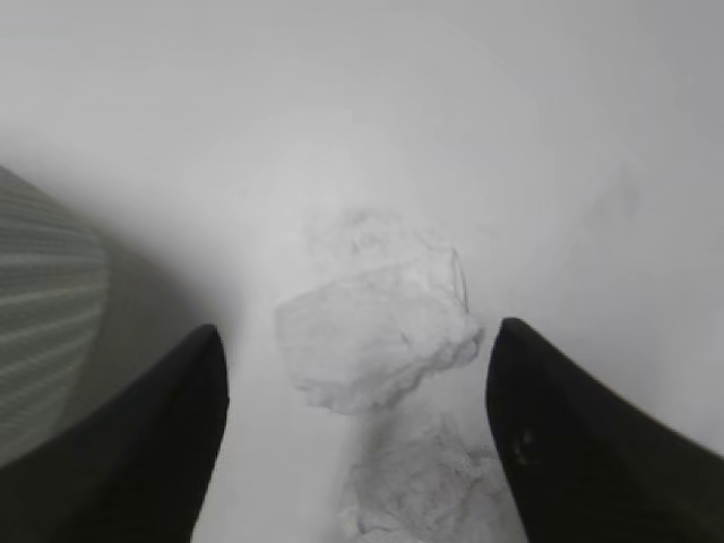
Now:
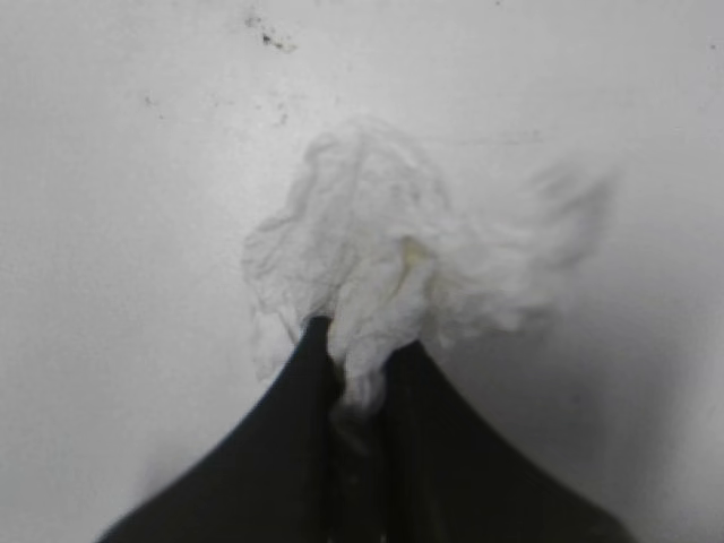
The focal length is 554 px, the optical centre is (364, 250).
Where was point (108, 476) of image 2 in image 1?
out of view
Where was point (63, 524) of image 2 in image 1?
out of view
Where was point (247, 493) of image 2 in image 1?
on the gripper
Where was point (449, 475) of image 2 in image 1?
on the gripper
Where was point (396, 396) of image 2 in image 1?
on the gripper
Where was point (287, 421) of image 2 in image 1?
on the gripper
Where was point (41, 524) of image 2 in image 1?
out of view
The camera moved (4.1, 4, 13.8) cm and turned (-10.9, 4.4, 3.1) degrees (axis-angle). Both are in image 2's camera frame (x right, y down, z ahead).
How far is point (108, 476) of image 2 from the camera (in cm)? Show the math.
In image 1: out of view, so can't triangulate
Estimated depth ≈ 11.3 cm
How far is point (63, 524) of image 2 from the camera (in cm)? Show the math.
In image 1: out of view, so can't triangulate
Estimated depth ≈ 11.3 cm
